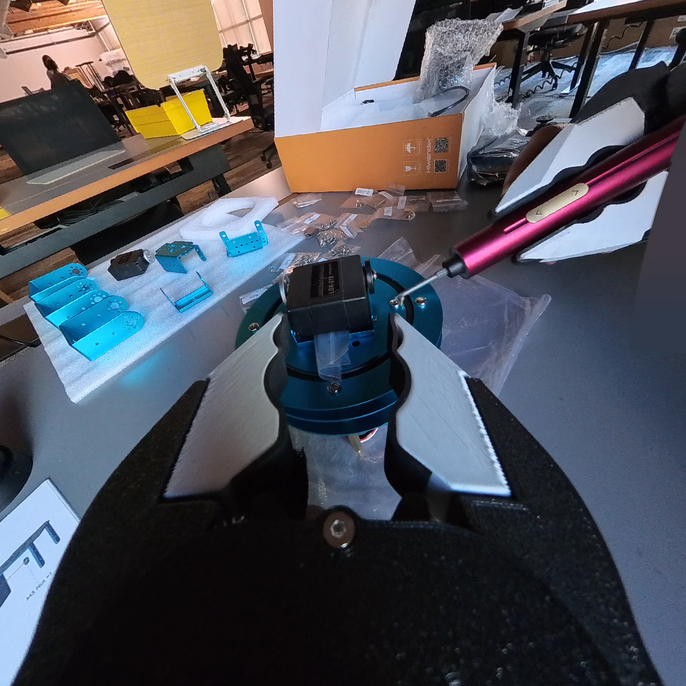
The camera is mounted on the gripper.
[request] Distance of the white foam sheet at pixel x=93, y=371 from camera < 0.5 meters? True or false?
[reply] True
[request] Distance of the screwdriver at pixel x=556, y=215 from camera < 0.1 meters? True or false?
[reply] False
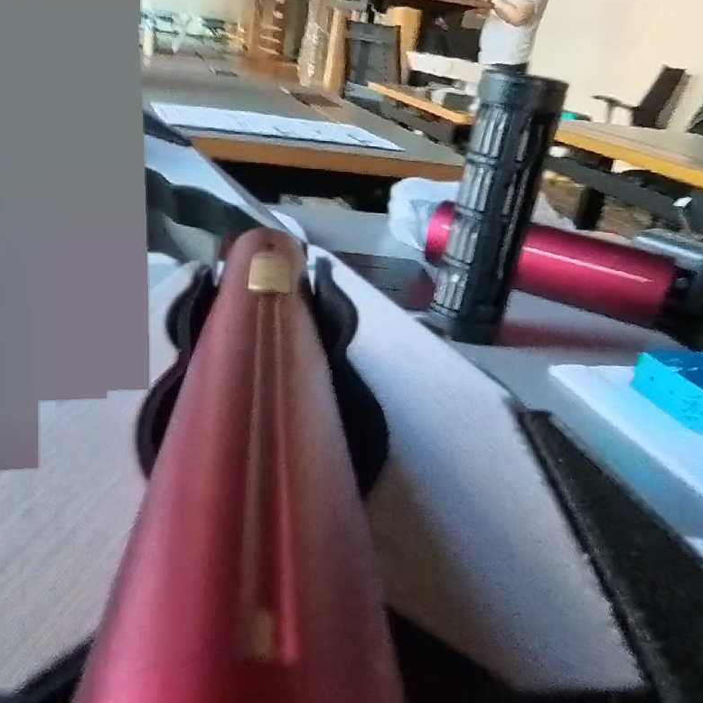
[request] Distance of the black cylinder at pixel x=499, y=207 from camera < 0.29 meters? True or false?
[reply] False
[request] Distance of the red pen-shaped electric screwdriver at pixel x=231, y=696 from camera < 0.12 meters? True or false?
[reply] True
